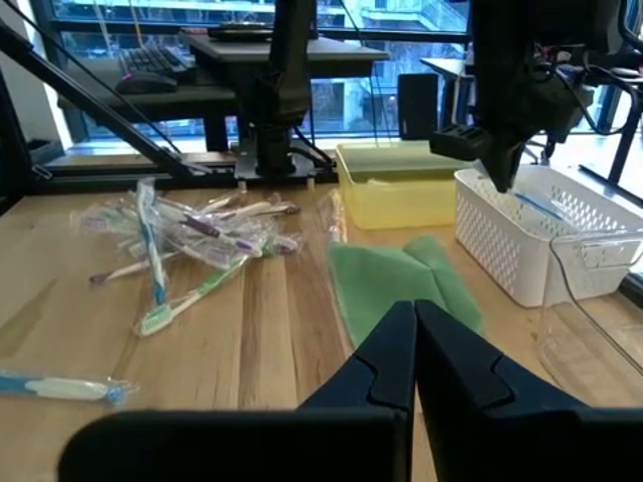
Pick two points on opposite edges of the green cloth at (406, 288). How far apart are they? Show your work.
True size: about 12.6 cm
Endpoints: (337, 295), (463, 283)
Apparent size = sqrt((463 - 337)^2 + (295 - 283)^2) = 127 px
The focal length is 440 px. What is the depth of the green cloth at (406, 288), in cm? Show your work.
Distance from the camera = focal length * true size / apparent size = 440 * 12.6 / 127 = 43.7 cm
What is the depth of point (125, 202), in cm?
51.8
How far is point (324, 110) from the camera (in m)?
3.448
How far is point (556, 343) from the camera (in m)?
0.401
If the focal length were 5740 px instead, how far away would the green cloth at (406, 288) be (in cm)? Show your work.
Distance from the camera = focal length * true size / apparent size = 5740 * 12.6 / 127 = 569.5 cm
